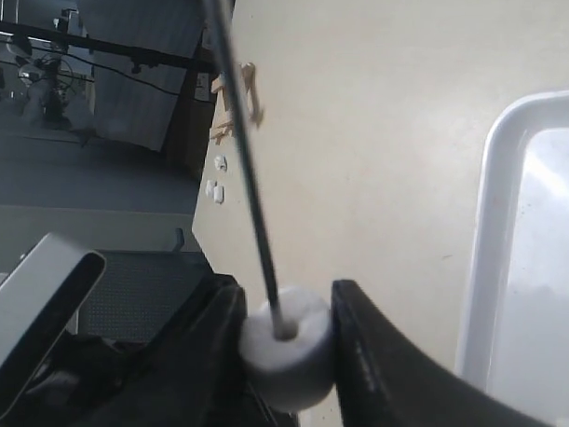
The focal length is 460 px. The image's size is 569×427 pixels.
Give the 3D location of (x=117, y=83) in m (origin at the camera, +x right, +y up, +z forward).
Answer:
(-0.580, 0.453, 1.588)

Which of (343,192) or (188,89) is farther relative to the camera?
(188,89)

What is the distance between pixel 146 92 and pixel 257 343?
1653 mm

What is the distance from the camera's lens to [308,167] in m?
0.47

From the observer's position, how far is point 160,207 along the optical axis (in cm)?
152.7

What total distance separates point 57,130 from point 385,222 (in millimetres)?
2162

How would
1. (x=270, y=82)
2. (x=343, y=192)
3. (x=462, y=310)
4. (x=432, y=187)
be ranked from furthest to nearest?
(x=270, y=82)
(x=343, y=192)
(x=432, y=187)
(x=462, y=310)

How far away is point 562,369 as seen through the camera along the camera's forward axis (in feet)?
0.74

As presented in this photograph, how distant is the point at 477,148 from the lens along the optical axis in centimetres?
28.1

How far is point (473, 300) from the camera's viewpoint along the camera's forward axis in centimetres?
26.6

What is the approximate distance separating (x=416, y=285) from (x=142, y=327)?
614mm

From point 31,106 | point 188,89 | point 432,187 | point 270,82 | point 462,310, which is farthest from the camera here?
point 31,106

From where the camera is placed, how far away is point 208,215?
2.579 feet

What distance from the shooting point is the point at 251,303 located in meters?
0.58

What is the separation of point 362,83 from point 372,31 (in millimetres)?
45

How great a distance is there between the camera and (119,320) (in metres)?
0.81

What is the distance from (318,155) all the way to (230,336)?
14.79 inches

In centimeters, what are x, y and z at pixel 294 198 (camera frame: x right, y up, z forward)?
(1.1, 1.7, 49.7)

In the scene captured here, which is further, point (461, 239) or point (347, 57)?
point (347, 57)

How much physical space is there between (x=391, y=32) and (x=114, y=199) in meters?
1.33

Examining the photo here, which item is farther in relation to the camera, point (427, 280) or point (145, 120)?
point (145, 120)

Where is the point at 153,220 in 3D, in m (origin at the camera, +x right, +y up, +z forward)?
(-0.414, -0.021, 1.452)

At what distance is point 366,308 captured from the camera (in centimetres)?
10.1
